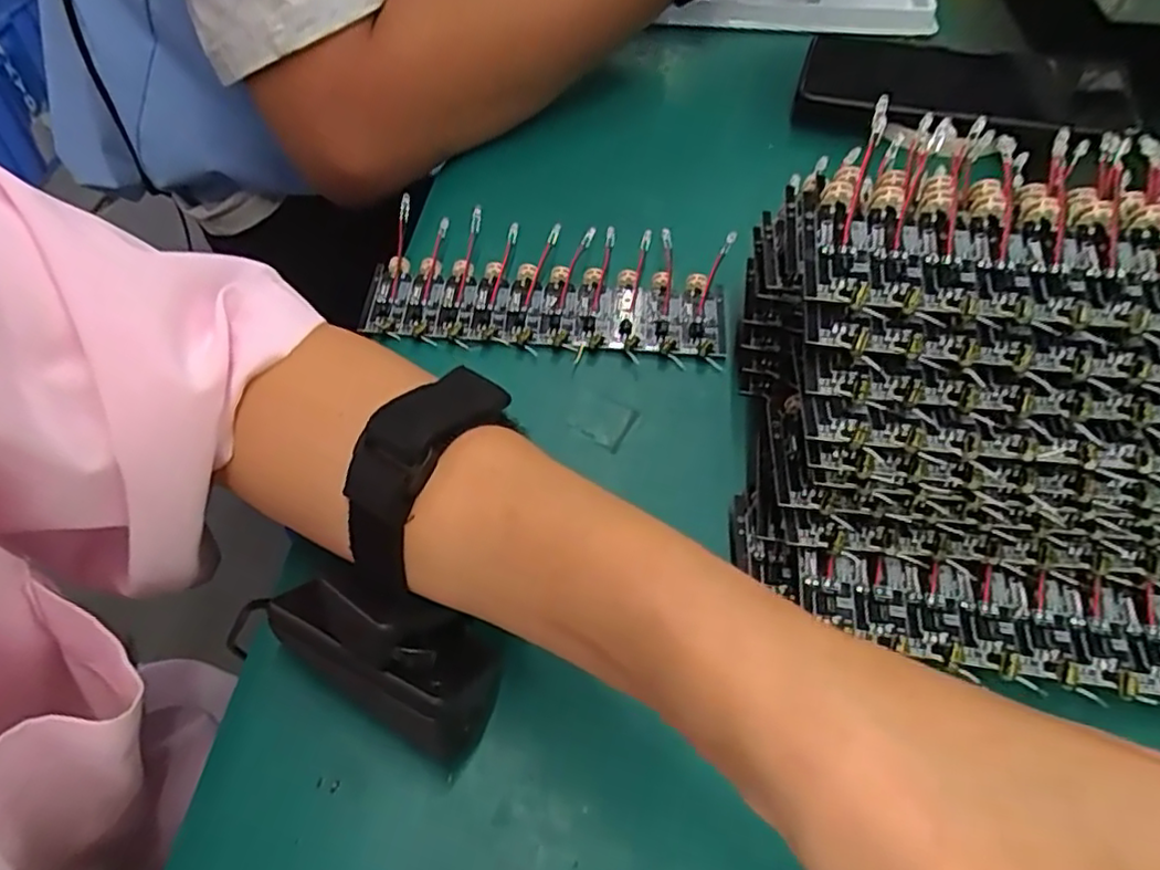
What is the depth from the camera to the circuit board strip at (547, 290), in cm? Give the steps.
Edges: (374, 273), (722, 304)
True span parallel to the image plane ≈ 16.4 cm
Apparent span = sqrt((722 - 374)^2 + (304 - 273)^2) = 349 px
Focal length ≈ 690 px
Depth = focal length * true span / apparent span = 690 * 16.4 / 349 = 32.4 cm
